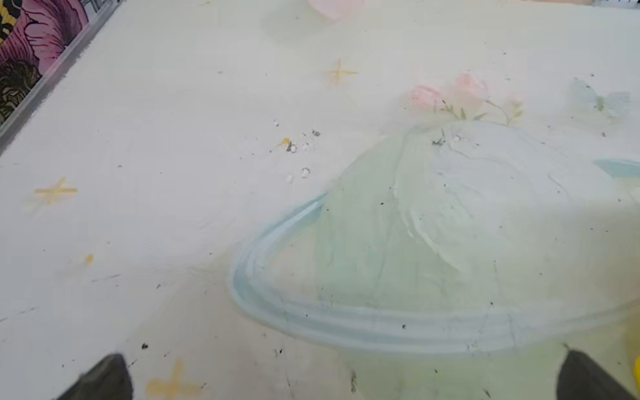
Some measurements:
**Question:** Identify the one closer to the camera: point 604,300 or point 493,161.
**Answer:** point 604,300

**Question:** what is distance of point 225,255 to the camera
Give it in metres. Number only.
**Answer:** 0.244

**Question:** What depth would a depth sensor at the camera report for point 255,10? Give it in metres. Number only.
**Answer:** 0.374

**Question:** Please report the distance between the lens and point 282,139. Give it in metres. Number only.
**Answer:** 0.289

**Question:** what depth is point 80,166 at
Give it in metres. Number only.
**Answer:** 0.280

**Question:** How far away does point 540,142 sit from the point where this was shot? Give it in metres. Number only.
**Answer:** 0.281

